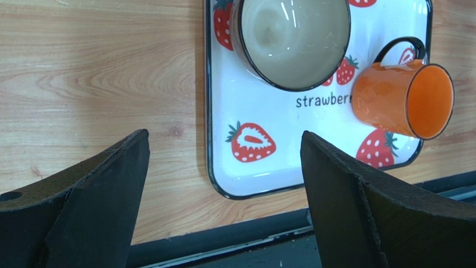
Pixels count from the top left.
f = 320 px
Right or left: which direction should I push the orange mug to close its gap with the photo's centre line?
left
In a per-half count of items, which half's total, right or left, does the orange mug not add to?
left
